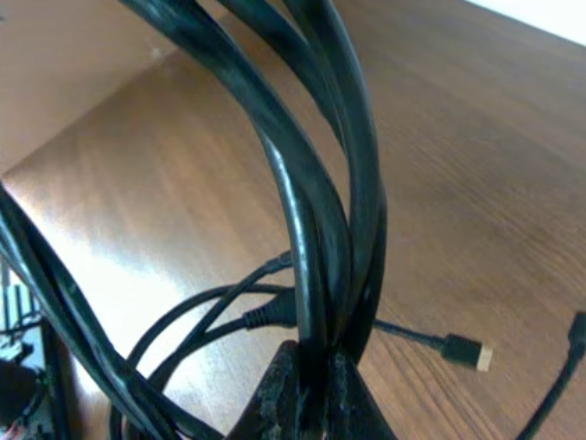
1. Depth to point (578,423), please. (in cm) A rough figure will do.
33 cm
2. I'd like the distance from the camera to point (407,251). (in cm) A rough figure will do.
47 cm
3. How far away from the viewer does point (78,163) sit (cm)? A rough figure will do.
83 cm
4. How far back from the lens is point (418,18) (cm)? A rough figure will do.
68 cm
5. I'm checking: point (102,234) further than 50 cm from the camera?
Yes
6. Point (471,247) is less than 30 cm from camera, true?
No
